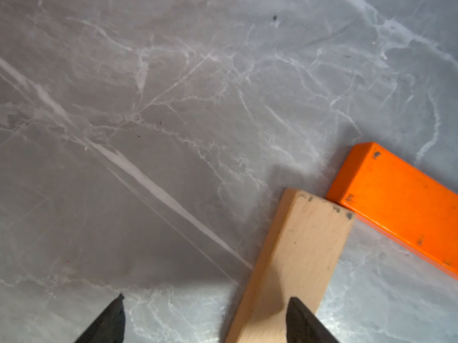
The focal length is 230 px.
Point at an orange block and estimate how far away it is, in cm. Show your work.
Location: (417, 212)
Edges: (414, 251), (451, 191)
Size in the image = √((451 - 414)² + (251 - 191)²) = 70 px
Physical size ≈ 2.9 cm
Depth = focal length × physical size / size in the image = 230 × 2.9 / 70 = 9.5 cm
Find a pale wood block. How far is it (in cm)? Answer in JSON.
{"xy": [311, 225], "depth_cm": 10.0}
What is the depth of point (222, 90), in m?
0.110
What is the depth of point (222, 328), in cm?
11.6
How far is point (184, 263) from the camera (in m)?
0.114
